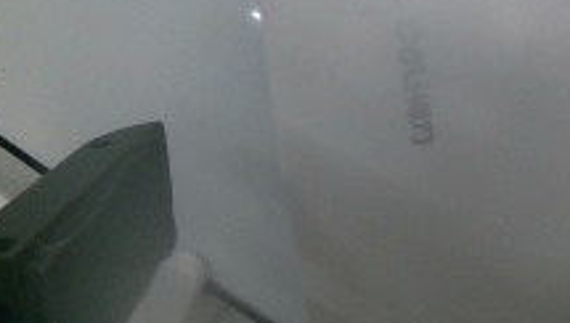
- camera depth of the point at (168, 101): 16.0 cm
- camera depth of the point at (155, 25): 16.0 cm
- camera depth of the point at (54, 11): 17.6 cm
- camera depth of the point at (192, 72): 15.6 cm
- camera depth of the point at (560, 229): 11.3 cm
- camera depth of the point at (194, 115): 15.7 cm
